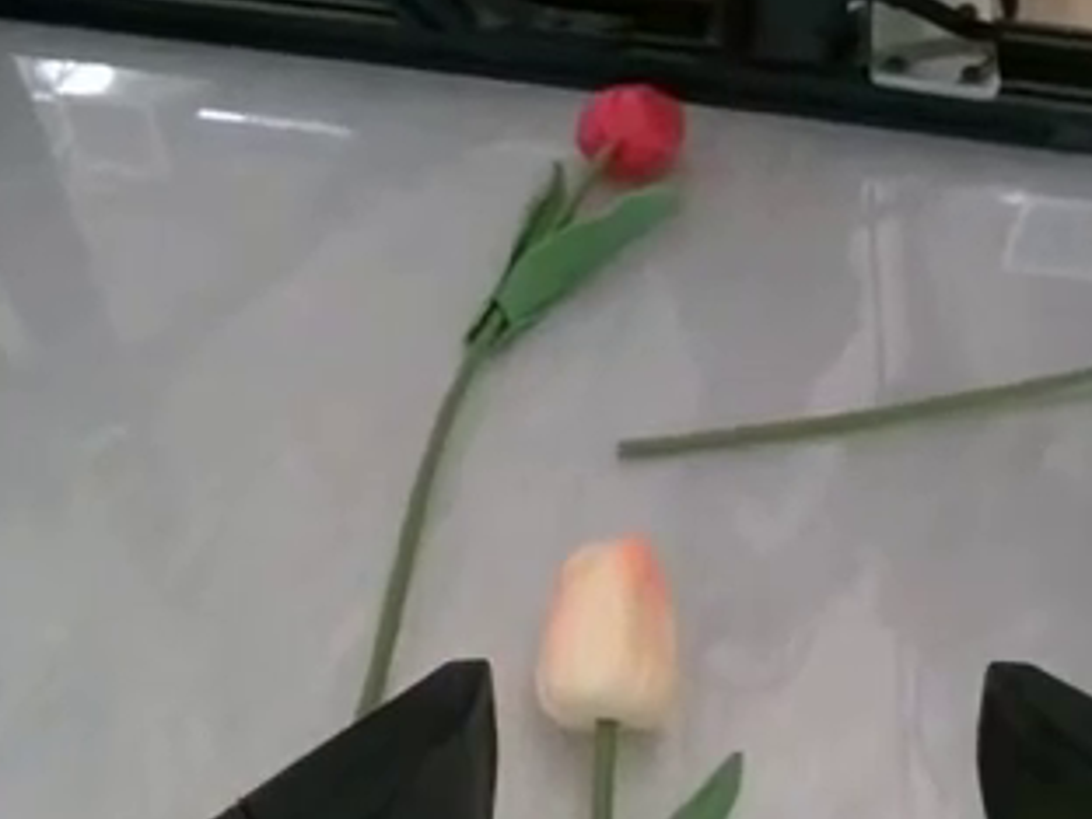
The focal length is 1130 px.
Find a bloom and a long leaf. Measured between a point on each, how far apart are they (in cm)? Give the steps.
Bloom: at (610, 628), depth ≈ 25.5 cm
Long leaf: at (572, 253), depth ≈ 37.4 cm
Difference in the image plane ≈ 11.4 cm
Depth difference = 37.4 - 25.5 = 11.9 cm
Distance = √(difference in the image plane² + depth difference²) = √(11.4² + 11.9²) = 16.5 cm
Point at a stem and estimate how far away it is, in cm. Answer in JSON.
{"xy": [869, 418], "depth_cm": 34.4}
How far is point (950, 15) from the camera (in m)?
0.448
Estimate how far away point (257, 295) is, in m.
0.367
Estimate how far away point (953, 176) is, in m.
0.435
